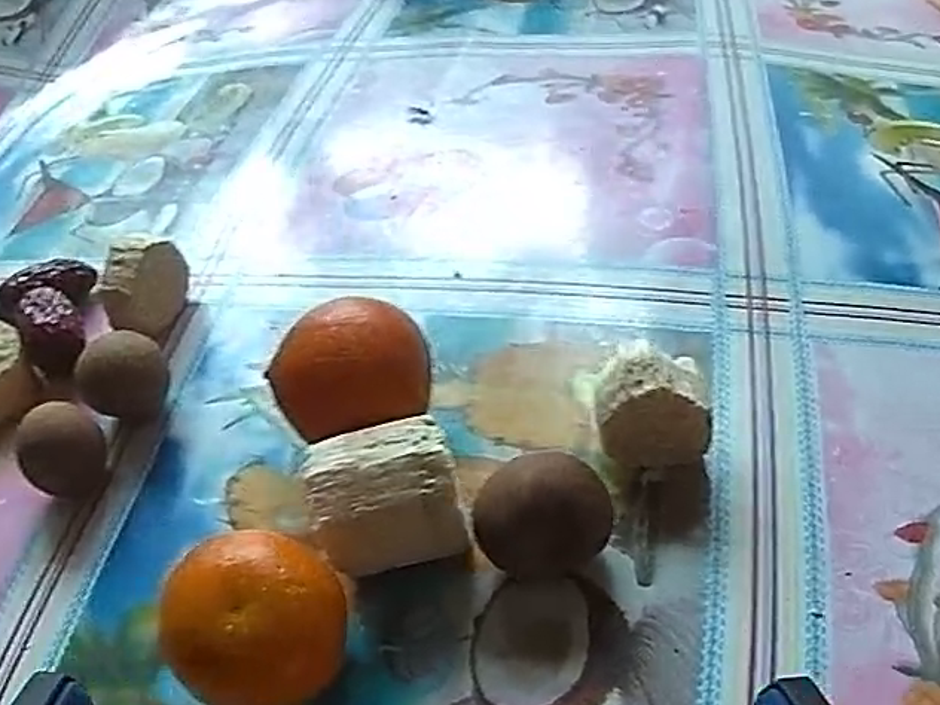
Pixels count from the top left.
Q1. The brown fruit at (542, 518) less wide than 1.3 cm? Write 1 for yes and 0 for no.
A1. 0

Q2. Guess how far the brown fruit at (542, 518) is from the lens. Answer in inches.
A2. 6 in

